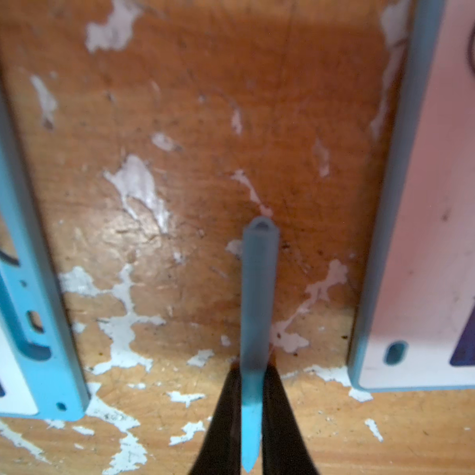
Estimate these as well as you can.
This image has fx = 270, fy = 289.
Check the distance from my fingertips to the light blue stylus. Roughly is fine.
6 cm
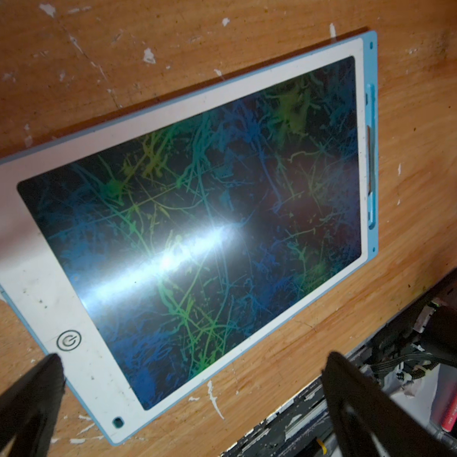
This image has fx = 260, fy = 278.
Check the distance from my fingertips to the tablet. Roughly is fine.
8 cm
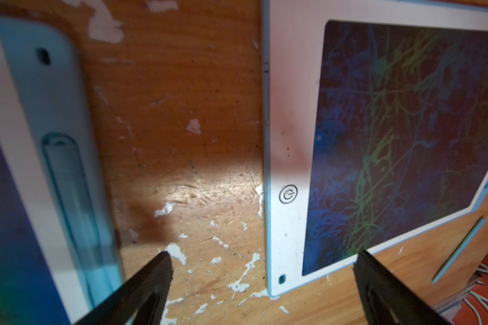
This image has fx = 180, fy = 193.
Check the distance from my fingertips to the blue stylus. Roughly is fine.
37 cm
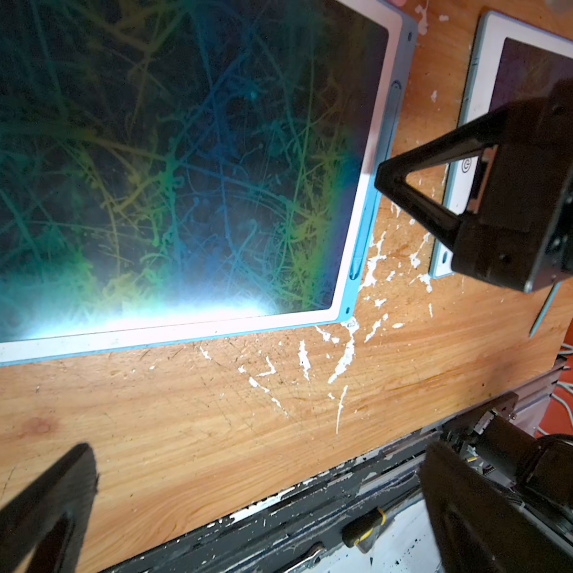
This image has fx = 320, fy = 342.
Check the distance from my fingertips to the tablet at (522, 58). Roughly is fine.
35 cm
